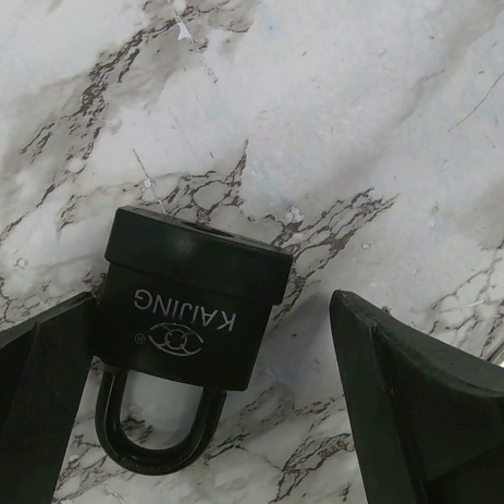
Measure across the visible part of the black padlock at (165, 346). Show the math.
Actual span ≈ 5.0 cm
Endpoints: (97, 328), (251, 370)
Span in the image = √((251 − 97)² + (370 − 328)²) = 160 px
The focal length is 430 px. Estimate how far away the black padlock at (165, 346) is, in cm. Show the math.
Depth = focal length × actual span ÷ span in the image = 430 × 5.0 ÷ 160 = 13.4 cm
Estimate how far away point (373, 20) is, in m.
0.153
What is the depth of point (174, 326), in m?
0.129
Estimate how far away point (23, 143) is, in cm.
14.7
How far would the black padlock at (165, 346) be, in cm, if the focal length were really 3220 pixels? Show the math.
Depth = focal length × actual span ÷ span in the image = 3220 × 5.0 ÷ 160 = 100.6 cm
